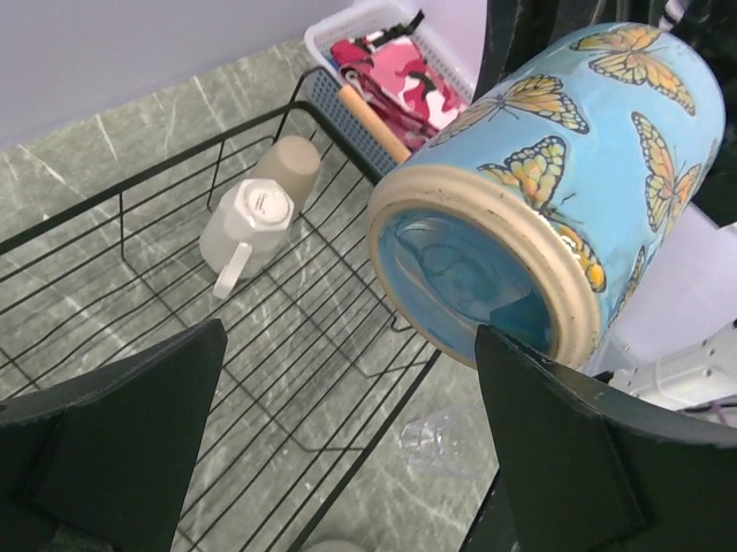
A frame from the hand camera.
**Question:** Give me the width of the blue mug located at x=523, y=224, please.
**Answer:** 7.3 cm

**Question:** Give me the width of the white mug located at x=247, y=229, please.
**Answer:** 7.4 cm

**Question:** What is the distance between the camera and the white mug located at x=247, y=229?
**Answer:** 44.2 cm

**Question:** Please tell me how long the blue mug located at x=523, y=224 is.
**Answer:** 13.7 cm

